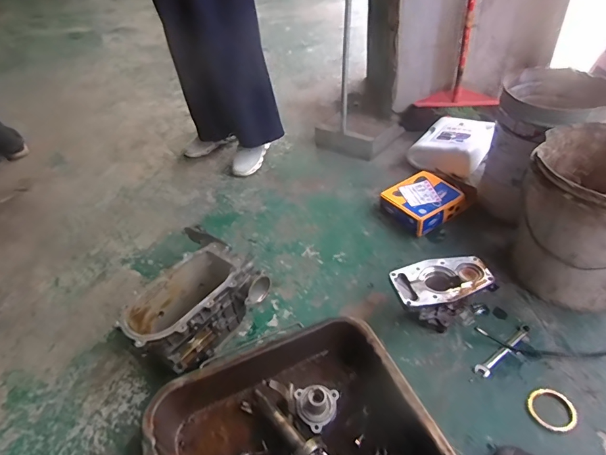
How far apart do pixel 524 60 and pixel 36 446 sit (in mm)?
1737

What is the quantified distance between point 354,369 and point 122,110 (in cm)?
158.4

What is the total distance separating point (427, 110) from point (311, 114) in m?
0.456

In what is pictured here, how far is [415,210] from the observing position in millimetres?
1083

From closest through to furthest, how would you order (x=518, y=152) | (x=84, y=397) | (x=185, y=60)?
1. (x=84, y=397)
2. (x=518, y=152)
3. (x=185, y=60)

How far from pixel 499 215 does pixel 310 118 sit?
83.4 centimetres

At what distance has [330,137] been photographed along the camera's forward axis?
1.492 metres

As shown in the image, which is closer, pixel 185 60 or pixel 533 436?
pixel 533 436

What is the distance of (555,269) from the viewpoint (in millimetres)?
832

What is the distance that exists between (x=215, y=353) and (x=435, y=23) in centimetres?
126.2

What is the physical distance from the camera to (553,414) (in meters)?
0.712

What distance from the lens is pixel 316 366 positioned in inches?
32.42

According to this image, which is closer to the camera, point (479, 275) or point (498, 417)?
point (498, 417)

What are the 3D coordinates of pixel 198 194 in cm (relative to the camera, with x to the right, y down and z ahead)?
(-34.4, -10.7, 130.4)

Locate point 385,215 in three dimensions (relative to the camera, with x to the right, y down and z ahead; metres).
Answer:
(0.240, -0.033, 1.155)

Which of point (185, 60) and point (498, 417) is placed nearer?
point (498, 417)

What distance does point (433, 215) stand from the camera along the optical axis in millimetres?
1083

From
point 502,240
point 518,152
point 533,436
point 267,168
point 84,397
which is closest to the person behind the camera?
point 533,436

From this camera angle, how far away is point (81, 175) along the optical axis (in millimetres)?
1483

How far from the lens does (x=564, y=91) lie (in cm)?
107.0

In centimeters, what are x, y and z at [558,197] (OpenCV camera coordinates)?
(47.9, -5.6, 74.5)

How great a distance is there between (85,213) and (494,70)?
4.870 feet

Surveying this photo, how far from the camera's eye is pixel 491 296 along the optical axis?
0.917m
